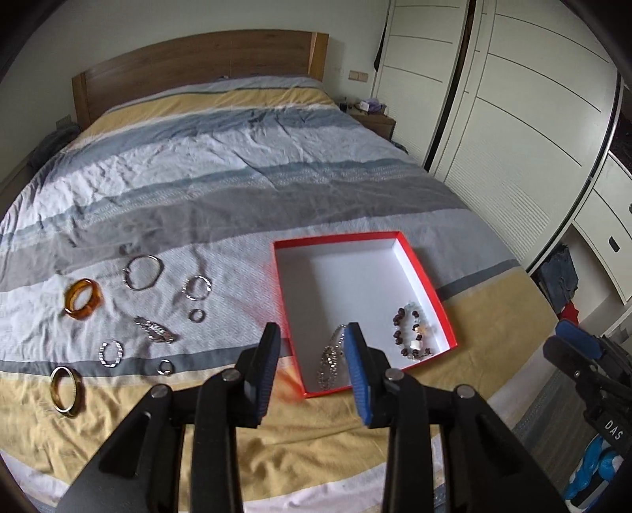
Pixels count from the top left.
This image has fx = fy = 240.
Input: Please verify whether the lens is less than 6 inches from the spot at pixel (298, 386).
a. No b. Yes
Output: a
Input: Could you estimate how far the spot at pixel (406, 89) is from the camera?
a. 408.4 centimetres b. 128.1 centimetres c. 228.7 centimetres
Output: b
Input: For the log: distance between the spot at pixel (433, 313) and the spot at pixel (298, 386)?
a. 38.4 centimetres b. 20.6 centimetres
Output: b
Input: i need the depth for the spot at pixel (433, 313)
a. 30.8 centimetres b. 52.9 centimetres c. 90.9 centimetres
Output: a
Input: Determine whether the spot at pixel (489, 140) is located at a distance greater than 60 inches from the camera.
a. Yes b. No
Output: b
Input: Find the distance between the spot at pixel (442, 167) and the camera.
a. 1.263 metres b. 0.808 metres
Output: a
